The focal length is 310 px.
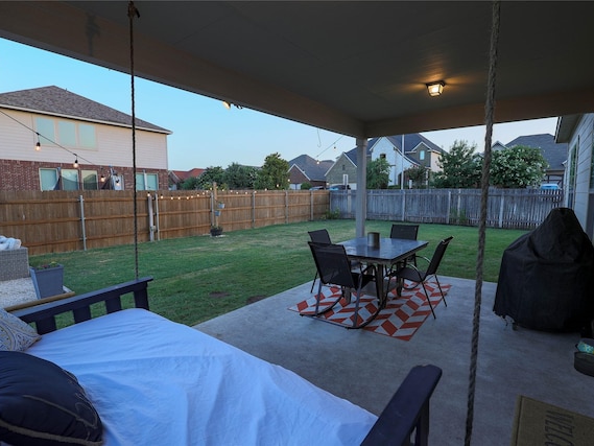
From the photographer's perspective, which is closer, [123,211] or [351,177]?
[123,211]

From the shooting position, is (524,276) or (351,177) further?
(351,177)

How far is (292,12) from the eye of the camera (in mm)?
2172

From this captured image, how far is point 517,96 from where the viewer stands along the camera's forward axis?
162 inches

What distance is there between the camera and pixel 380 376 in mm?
2363

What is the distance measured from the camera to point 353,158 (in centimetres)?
2720

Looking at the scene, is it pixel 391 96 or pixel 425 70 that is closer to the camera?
pixel 425 70

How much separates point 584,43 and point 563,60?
0.36 meters

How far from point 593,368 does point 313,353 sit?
2128 millimetres

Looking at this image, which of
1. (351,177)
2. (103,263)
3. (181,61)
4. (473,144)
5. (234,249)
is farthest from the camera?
(351,177)

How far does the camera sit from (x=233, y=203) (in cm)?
1146

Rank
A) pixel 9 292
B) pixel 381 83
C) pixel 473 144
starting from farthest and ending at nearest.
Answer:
pixel 473 144, pixel 9 292, pixel 381 83

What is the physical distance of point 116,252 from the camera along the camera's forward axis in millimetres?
7462

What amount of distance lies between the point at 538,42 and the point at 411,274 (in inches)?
98.8

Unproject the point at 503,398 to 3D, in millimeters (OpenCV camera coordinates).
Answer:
(1408, 1192, 2082)

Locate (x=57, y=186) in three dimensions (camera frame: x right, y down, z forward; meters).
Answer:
(-8.49, -1.30, 11.54)

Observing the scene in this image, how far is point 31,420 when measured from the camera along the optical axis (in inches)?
34.6

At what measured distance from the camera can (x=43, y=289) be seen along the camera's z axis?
3972mm

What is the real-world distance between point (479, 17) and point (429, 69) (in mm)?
1001

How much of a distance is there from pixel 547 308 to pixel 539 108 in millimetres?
2771

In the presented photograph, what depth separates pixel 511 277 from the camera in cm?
306

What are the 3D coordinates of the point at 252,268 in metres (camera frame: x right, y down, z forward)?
(-0.80, 0.83, 5.74)

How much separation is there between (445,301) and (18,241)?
6.48m
